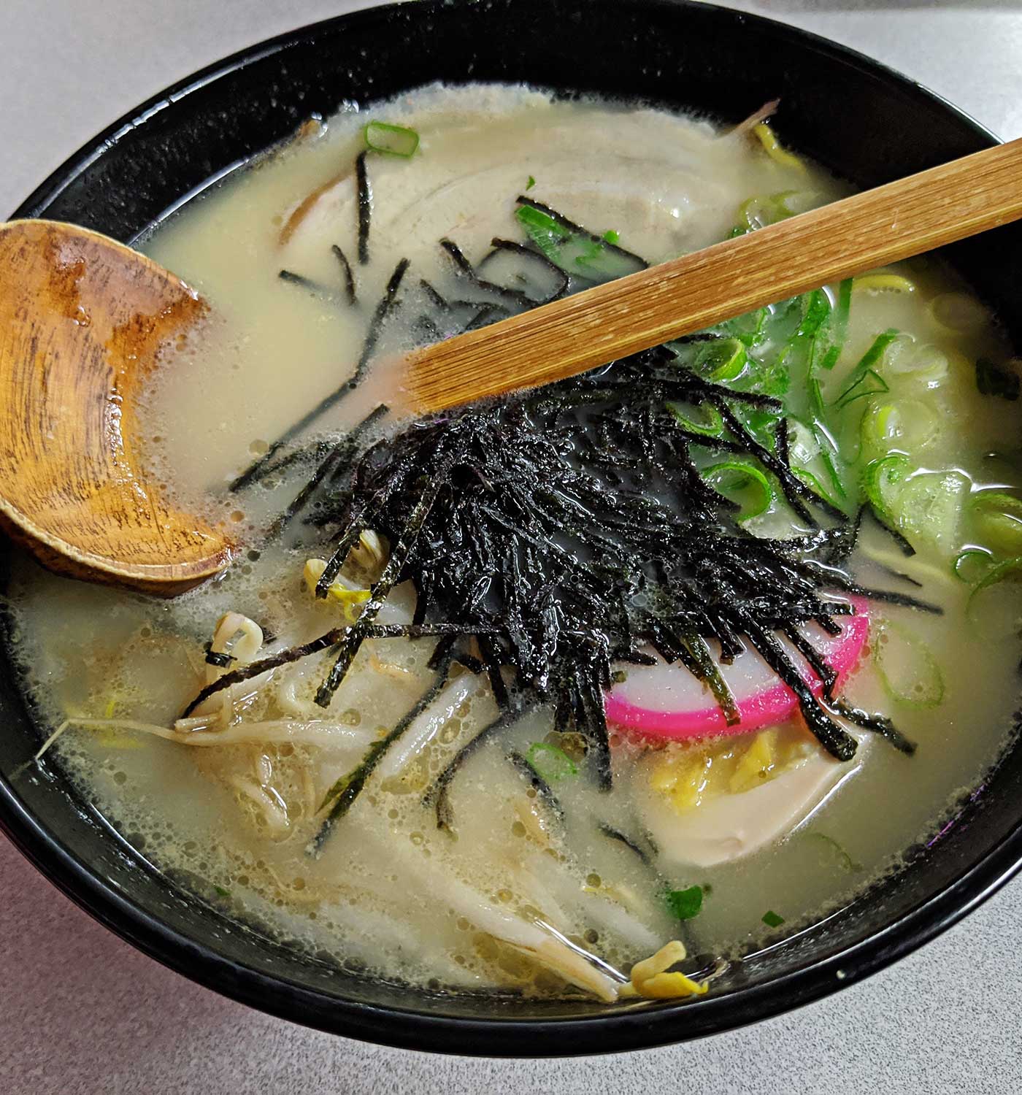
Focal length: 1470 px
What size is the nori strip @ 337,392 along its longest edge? 5.5 cm
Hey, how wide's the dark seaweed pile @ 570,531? 10.4 cm
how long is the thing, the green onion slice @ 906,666 1.8 cm
